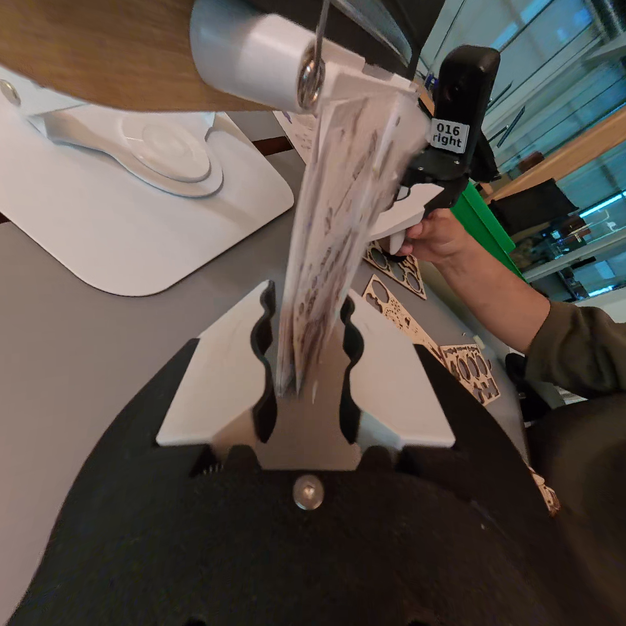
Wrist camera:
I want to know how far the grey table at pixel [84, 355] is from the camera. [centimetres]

The camera is 12.6 cm from the grey table at pixel [84, 355].

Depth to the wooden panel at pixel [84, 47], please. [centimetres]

I'd say 4.1 cm.

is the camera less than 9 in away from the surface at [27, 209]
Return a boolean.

true

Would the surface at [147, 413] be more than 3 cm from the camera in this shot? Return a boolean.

true

